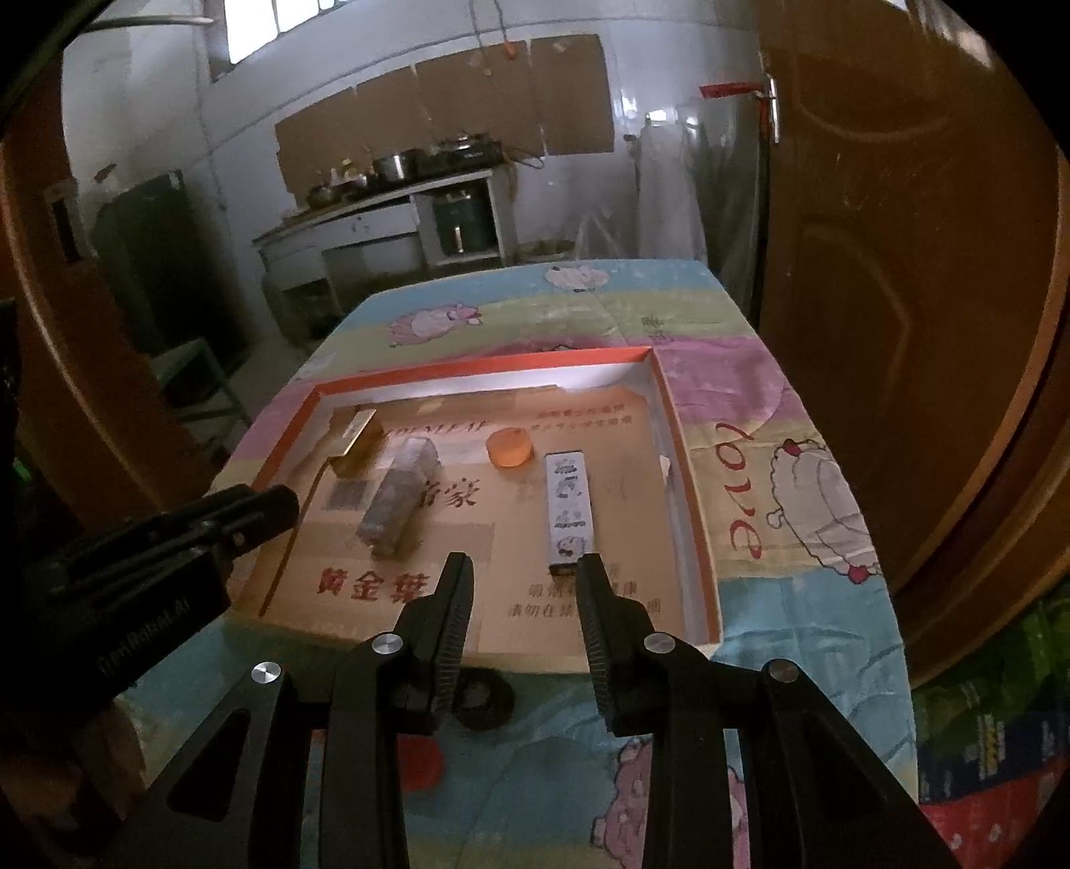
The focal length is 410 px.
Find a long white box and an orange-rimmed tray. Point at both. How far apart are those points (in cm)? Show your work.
Long white box: pixel (569, 512), depth ≈ 22.7 cm
Orange-rimmed tray: pixel (482, 371), depth ≈ 32.9 cm
Difference in the image plane ≈ 11.6 cm
Depth difference = 32.9 − 22.7 = 10.2 cm
Total distance = √(difference in the image plane² + depth difference²) = √(11.6² + 10.2²) = 15.4 cm
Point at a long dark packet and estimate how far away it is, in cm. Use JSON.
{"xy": [398, 505], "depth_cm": 24.3}
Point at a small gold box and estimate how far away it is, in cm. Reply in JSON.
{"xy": [358, 442], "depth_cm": 29.9}
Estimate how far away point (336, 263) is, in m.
1.654
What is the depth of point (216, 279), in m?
1.973
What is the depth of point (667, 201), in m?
1.109
